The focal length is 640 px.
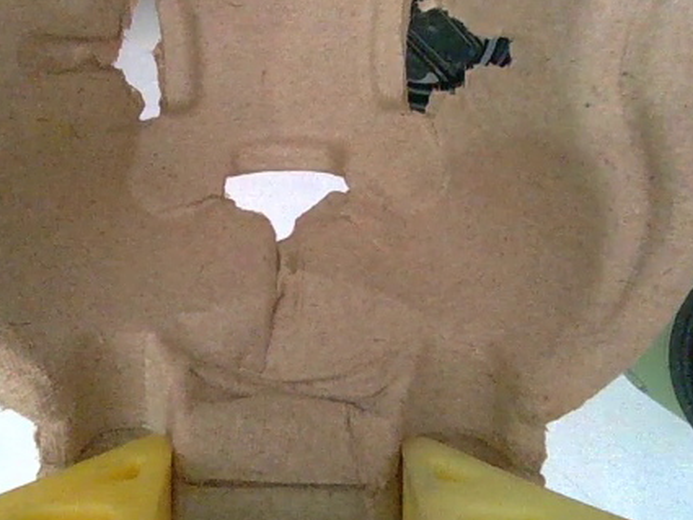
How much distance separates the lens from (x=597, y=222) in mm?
81

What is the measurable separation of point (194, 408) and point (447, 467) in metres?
0.034

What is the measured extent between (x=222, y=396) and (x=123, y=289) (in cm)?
2.3

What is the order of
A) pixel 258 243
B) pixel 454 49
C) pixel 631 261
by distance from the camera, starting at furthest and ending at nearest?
pixel 454 49, pixel 258 243, pixel 631 261

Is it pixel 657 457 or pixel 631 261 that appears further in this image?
pixel 657 457

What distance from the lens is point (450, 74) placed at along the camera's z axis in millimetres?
330

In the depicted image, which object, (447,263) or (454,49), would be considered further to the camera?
(454,49)

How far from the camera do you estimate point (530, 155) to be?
89 mm

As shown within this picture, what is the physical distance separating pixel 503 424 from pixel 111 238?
0.213ft

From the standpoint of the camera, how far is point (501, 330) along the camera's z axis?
0.301ft

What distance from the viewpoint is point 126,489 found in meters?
0.073

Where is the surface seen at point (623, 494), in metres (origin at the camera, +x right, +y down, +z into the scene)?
(0.143, 0.122, 0.350)

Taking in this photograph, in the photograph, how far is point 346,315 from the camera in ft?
0.304

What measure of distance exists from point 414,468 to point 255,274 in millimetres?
35

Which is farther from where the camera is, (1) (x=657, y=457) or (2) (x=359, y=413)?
(1) (x=657, y=457)

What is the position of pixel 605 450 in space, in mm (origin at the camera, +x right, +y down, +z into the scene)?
(134, 99, 350)

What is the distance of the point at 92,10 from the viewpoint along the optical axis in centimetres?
9.2

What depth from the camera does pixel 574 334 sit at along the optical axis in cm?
8.5

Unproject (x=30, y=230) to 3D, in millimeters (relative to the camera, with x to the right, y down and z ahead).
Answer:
(-44, -4, 85)

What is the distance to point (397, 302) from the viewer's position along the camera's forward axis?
0.094 meters

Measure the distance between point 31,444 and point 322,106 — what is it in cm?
32.8

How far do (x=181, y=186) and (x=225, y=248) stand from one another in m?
0.017

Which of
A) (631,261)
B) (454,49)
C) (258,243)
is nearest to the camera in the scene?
(631,261)
